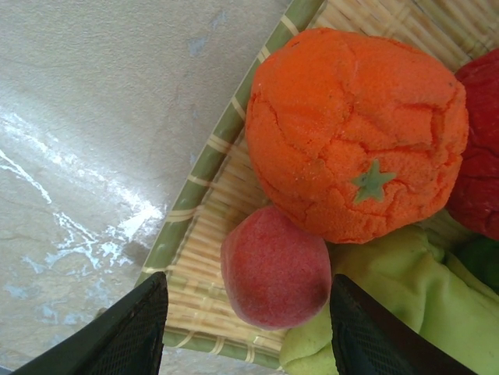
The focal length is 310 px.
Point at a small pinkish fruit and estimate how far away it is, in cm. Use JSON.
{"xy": [274, 266], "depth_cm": 8.7}
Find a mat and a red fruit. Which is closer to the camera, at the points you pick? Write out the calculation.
Mat: at (207, 207), depth ≈ 12.2 cm
Red fruit: at (477, 157), depth ≈ 8.4 cm
Compare the depths: 8.4 < 12.2
Closer: red fruit
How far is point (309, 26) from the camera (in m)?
0.10
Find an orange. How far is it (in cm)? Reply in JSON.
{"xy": [355, 133], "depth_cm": 6.8}
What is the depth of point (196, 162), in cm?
11.5
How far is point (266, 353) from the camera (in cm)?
15.2
